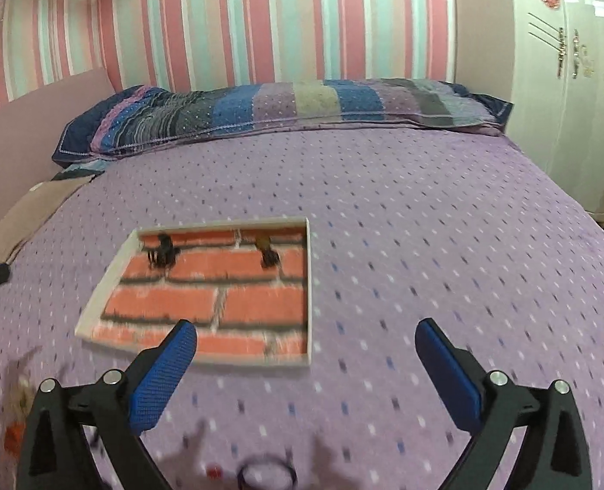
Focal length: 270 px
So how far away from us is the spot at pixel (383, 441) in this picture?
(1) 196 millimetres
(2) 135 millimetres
1
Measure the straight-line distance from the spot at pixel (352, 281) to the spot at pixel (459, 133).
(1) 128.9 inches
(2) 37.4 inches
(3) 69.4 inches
2
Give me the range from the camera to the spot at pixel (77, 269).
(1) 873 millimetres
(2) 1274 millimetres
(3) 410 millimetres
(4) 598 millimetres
3
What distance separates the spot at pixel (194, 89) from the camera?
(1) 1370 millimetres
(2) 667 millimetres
1
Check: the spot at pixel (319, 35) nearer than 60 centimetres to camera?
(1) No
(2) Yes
1
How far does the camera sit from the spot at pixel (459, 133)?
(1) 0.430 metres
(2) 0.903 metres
2
